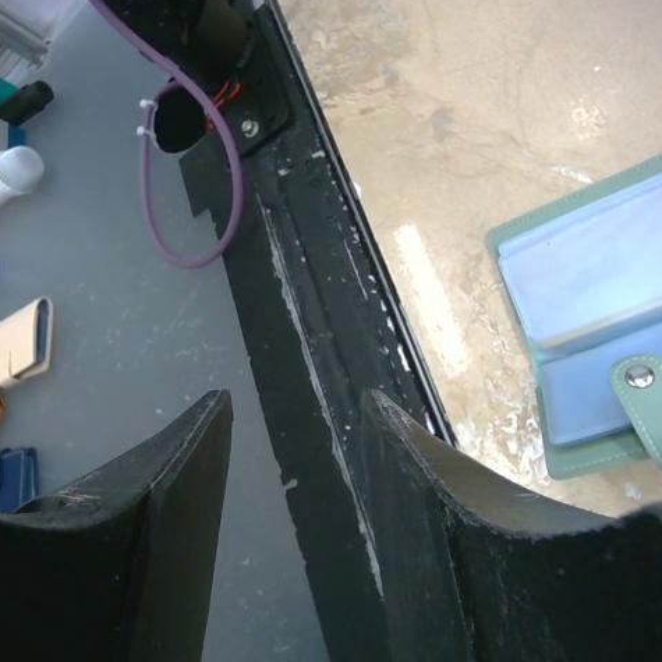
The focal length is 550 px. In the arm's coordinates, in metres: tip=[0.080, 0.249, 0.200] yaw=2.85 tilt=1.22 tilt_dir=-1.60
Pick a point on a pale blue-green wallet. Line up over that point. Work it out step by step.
Pale blue-green wallet: at (616, 272)
Where the gripper would land: (493, 441)
Error right in the picture: about 0.072 m
Error up in the picture: about 0.078 m
Picture right, in the arm's axes = (cos(yaw), sin(yaw)) = (cos(2.85), sin(2.85)) = (-0.958, 0.287)
Picture up, in the arm's axes = (-sin(yaw), cos(yaw)) = (-0.287, -0.958)
Move = error right * picture right + error up * picture up = 0.072 * (-0.958, 0.287) + 0.078 * (-0.287, -0.958) = (-0.091, -0.054) m
New position = tip + move = (0.080, 0.249) + (-0.091, -0.054) = (-0.011, 0.195) m
Length of the move = sqrt((-0.091)^2 + (-0.054)^2) = 0.106 m
Lined up before the move (within 0.02 m)? 0.106 >= 0.02, so no
